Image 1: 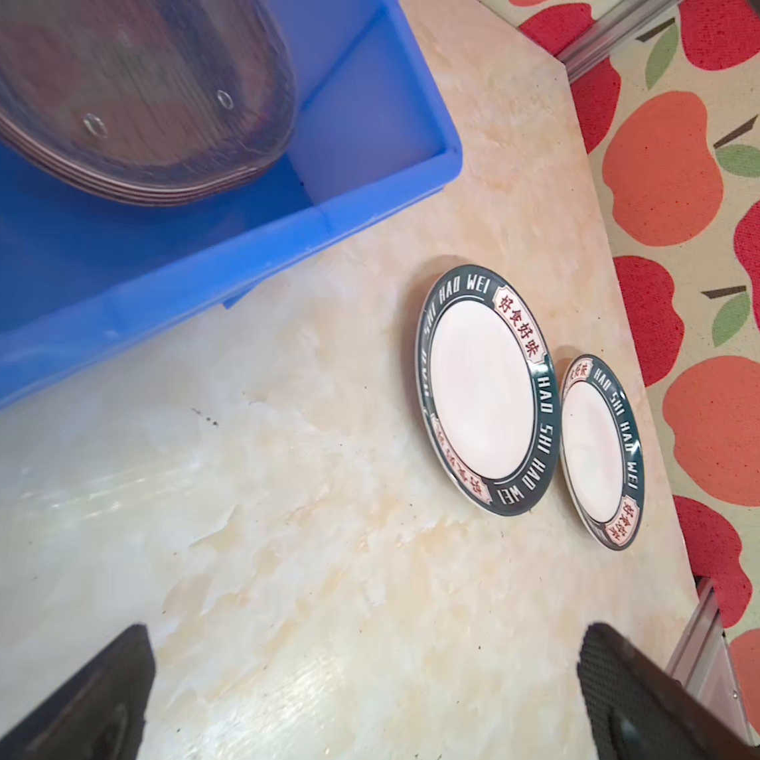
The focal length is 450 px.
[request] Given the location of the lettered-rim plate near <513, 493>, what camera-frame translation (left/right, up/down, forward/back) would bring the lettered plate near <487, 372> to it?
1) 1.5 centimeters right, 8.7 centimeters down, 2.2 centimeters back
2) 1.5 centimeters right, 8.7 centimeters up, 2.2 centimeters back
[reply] 1) 1.5 centimeters right, 8.7 centimeters down, 2.2 centimeters back
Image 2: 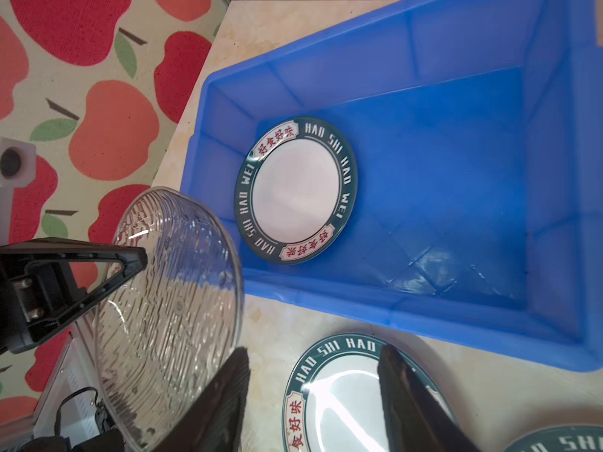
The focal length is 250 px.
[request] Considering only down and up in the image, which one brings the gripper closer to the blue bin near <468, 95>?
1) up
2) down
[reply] 1) up
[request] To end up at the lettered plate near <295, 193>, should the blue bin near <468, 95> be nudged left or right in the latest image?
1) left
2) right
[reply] 1) left
